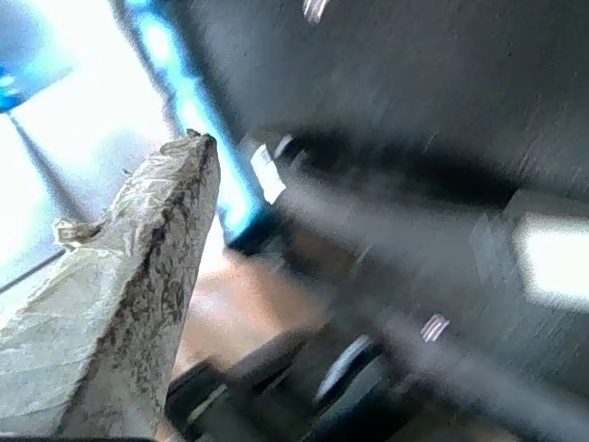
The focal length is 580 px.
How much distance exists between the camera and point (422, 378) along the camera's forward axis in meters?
0.637

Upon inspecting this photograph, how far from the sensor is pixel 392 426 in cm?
64.2

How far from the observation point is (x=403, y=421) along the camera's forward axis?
65.1cm

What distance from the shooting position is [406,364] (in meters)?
0.648

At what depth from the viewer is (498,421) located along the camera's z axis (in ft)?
1.857

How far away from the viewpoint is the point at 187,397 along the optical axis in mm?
686

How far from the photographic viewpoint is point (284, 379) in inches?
26.13

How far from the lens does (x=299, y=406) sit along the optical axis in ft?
2.074
